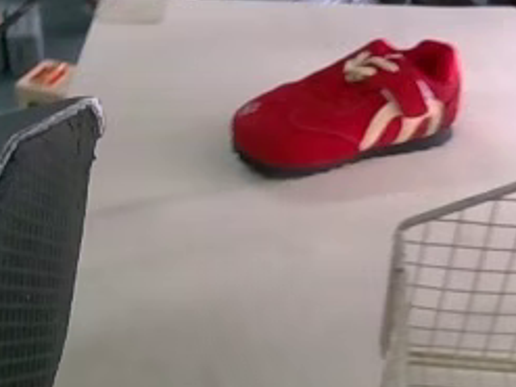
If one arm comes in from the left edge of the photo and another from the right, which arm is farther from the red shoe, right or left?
left
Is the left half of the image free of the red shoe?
yes
